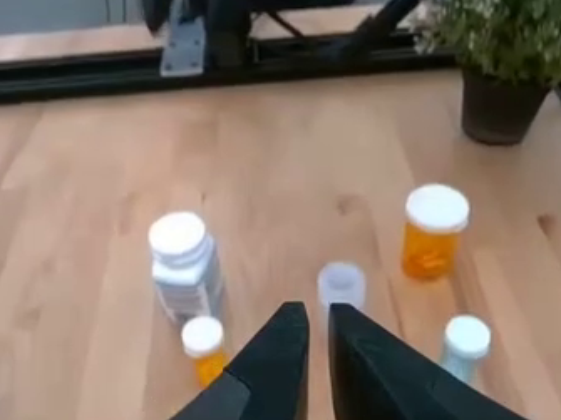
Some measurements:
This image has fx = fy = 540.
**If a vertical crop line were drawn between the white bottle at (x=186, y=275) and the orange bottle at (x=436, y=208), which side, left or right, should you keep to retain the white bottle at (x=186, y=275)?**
Left

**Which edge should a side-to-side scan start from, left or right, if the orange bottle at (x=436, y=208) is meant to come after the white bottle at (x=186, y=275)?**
Left

